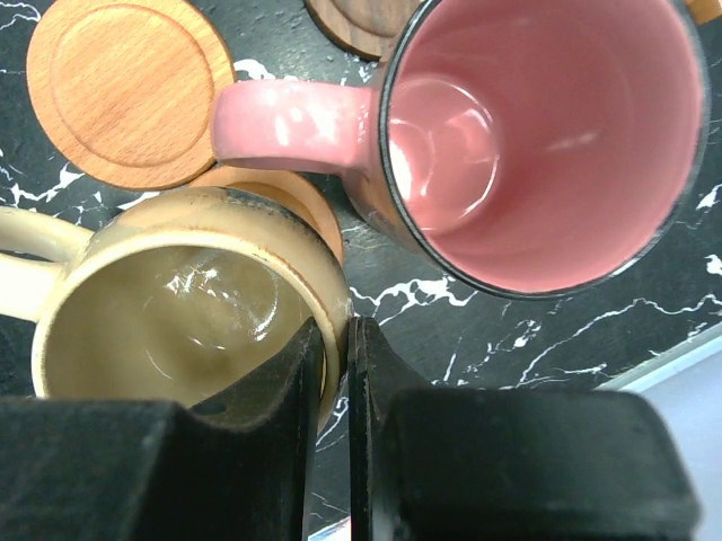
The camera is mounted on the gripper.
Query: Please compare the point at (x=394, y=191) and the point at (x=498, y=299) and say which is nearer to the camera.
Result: the point at (x=394, y=191)
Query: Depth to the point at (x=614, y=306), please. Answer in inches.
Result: 10.4 inches
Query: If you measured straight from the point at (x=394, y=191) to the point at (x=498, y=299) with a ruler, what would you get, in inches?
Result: 6.5 inches
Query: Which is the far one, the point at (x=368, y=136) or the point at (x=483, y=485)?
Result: the point at (x=368, y=136)
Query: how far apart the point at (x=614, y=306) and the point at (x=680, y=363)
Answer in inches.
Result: 2.7 inches
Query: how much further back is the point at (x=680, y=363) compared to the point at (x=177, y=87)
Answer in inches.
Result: 3.2 inches
